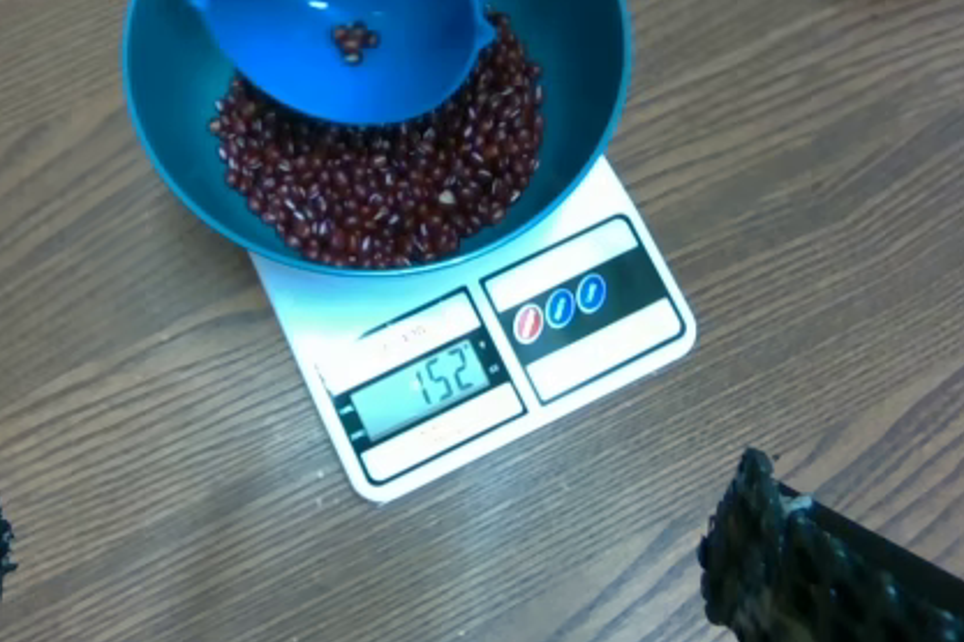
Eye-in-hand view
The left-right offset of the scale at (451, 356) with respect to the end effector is three centimetres to the right.
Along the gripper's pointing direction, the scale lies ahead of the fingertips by eighteen centimetres.
